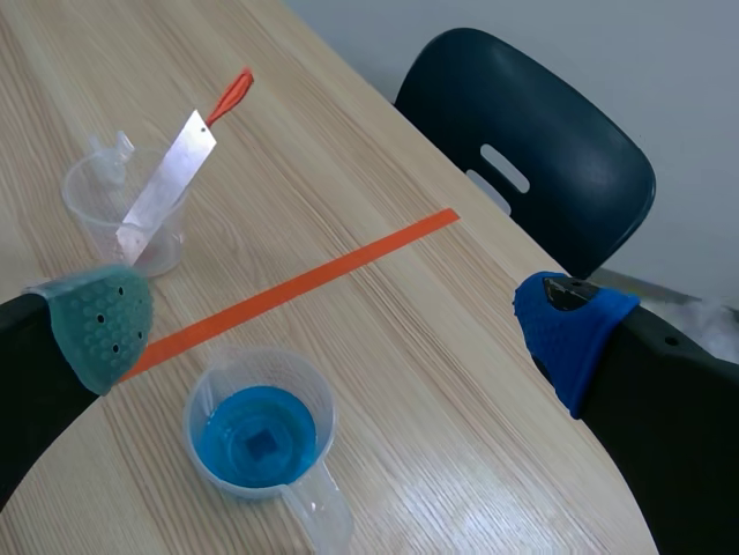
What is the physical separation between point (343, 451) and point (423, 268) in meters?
0.21

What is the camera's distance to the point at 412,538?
342mm

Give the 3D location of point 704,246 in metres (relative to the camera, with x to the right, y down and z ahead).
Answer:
(1.021, -0.088, 1.388)

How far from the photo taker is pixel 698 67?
100.2 centimetres

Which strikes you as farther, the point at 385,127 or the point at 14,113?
the point at 385,127

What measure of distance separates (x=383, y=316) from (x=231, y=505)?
0.696ft

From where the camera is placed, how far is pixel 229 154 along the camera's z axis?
21.04 inches

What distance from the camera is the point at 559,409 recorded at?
0.43 meters

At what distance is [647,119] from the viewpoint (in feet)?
3.66

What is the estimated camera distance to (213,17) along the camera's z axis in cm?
69.6

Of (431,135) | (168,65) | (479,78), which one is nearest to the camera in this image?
(168,65)

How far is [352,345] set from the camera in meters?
0.43

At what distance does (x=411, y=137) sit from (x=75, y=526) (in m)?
0.55

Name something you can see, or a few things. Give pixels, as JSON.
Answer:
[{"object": "blue beaker", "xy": [261, 433]}]

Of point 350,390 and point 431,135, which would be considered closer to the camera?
point 350,390

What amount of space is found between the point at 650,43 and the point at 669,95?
145 millimetres

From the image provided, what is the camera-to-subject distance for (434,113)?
2.508ft

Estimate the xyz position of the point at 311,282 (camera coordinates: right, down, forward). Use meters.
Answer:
(-0.066, 0.007, 0.457)
